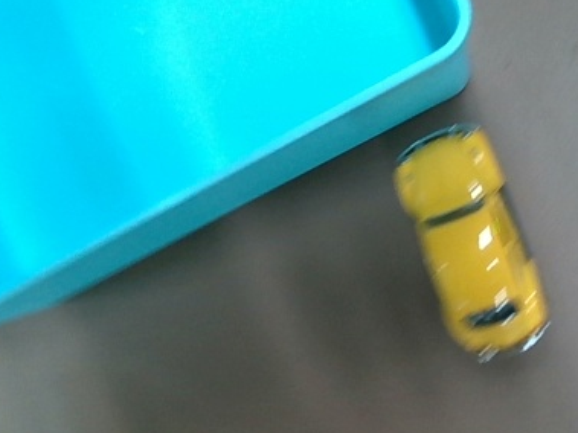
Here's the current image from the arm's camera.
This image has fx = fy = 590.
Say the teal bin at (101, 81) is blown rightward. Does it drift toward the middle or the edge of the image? the middle
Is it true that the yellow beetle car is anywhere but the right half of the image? no
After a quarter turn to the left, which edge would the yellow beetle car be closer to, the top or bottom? top
